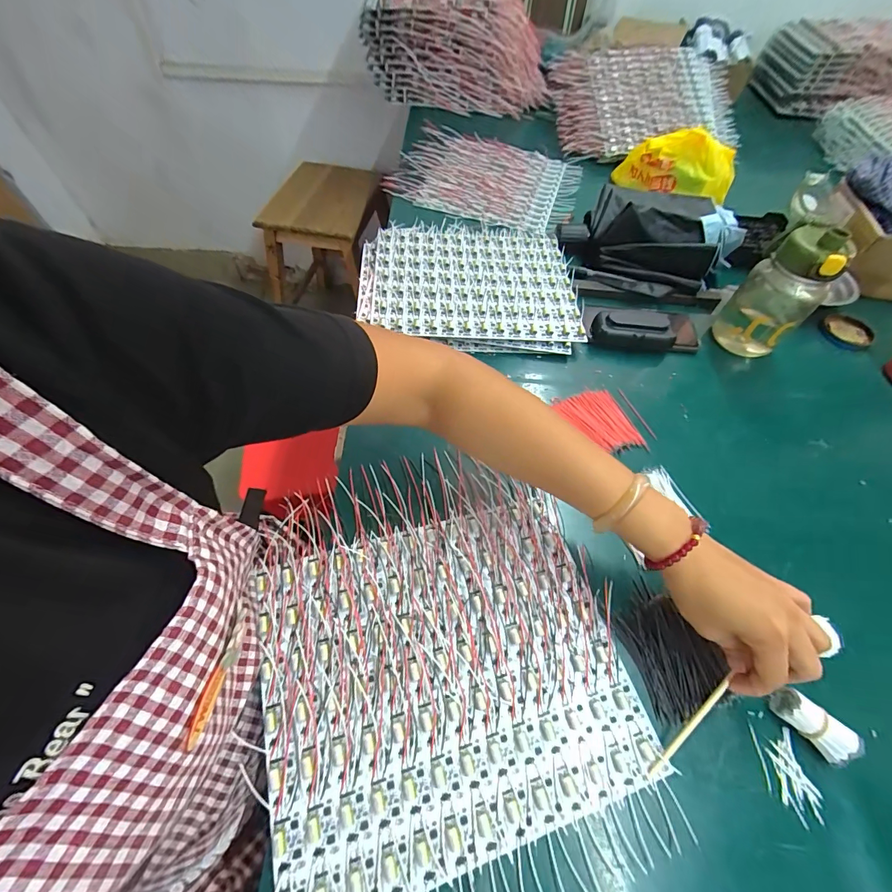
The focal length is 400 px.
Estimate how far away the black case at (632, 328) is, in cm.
55.0
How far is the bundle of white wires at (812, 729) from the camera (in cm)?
32.2
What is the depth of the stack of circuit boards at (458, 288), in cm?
60.2
